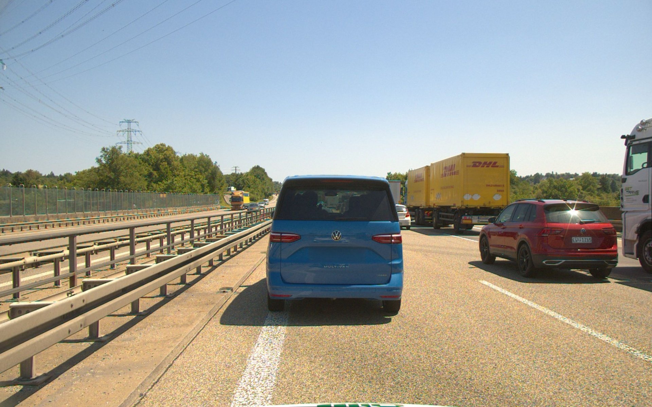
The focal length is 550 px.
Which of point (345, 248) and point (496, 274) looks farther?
point (496, 274)

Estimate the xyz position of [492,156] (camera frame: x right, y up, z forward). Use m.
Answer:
(8.38, 2.19, 28.44)

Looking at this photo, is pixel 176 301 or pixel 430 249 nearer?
pixel 176 301

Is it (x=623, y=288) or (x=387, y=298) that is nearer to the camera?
(x=387, y=298)

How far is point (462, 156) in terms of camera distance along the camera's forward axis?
28352mm

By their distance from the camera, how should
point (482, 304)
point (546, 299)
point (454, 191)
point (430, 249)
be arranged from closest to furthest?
point (482, 304), point (546, 299), point (430, 249), point (454, 191)

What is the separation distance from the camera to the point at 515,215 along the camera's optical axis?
12.8 metres

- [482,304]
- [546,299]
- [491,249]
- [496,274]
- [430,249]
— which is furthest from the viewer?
[430,249]

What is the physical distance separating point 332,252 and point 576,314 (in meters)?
3.60

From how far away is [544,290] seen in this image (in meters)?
10.0

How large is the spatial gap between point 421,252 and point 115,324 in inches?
494

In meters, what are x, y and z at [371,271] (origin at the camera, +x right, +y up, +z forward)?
(0.52, -0.88, 7.07)

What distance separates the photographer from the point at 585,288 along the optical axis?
10.1 m

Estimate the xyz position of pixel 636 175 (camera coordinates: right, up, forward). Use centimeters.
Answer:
(743, 57, 1336)

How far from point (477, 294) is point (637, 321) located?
8.41ft

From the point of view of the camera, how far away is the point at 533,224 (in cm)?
1167

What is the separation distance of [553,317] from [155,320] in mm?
5286

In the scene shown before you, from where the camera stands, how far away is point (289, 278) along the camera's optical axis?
708 centimetres

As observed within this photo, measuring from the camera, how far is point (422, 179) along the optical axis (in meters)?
38.5

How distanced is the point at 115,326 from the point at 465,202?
78.8 ft

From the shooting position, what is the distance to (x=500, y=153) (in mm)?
28458

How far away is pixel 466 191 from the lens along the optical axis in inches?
1119

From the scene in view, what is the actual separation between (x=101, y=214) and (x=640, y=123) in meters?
59.0
